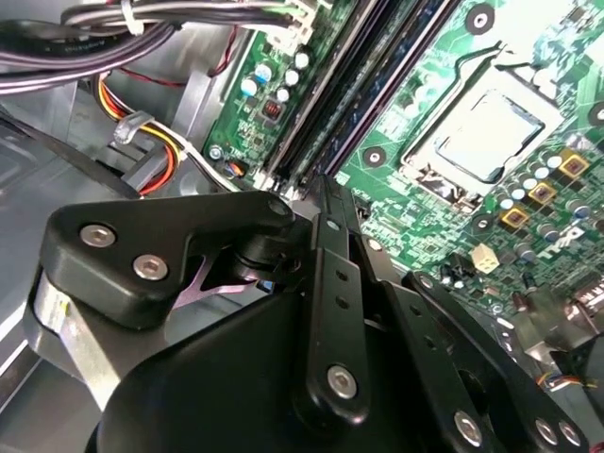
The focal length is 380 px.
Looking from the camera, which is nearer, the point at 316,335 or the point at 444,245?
the point at 316,335

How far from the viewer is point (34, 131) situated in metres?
0.134

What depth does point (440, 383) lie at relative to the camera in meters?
0.075

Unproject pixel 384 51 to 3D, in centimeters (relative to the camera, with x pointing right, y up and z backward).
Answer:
(3.7, 7.6, -16.4)

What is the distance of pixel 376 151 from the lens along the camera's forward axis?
19.5 cm

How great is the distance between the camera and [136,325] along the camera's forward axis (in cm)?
7.2

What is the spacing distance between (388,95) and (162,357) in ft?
0.501

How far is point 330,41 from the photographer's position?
0.166 m

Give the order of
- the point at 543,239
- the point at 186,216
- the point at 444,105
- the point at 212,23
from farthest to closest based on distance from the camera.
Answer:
the point at 543,239, the point at 444,105, the point at 212,23, the point at 186,216

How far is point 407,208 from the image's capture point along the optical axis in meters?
0.212

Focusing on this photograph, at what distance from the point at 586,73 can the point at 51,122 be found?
0.765 ft

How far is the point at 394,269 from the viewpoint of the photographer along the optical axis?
0.124 metres

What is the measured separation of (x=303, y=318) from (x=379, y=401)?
0.022m

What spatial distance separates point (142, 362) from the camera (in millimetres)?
62

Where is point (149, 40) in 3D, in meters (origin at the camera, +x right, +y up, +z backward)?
(-0.054, 0.065, -0.132)

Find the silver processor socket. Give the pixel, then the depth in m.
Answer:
(491, 132), 0.177 m

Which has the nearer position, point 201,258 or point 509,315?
point 201,258

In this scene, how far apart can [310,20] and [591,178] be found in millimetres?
163
